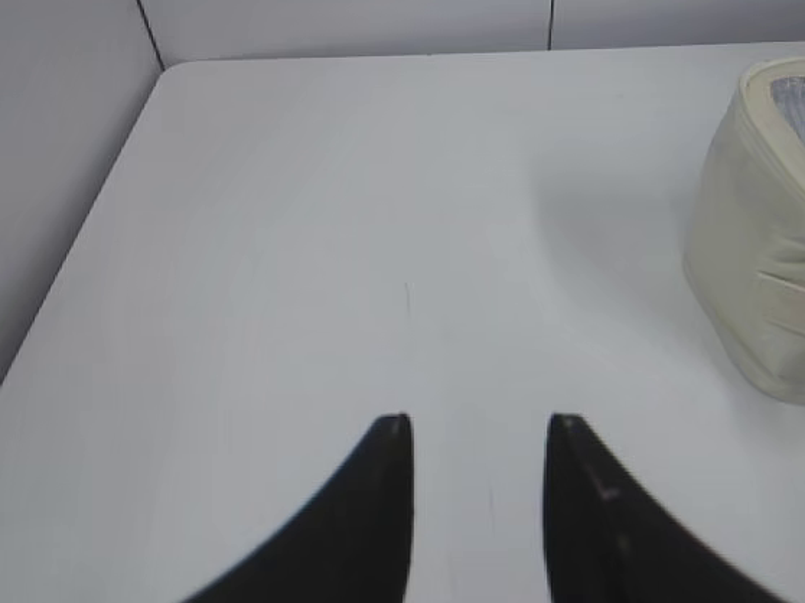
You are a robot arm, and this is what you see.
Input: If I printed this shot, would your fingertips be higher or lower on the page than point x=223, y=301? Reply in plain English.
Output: In the shot, the fingertips appear lower than point x=223, y=301.
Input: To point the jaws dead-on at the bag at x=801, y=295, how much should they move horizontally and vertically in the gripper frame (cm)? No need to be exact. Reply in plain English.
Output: Shift 17 cm to the right and 7 cm down.
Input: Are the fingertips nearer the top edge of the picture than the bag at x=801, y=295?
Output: No.
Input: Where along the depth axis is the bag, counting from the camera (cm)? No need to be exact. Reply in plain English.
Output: Looks like 36 cm.
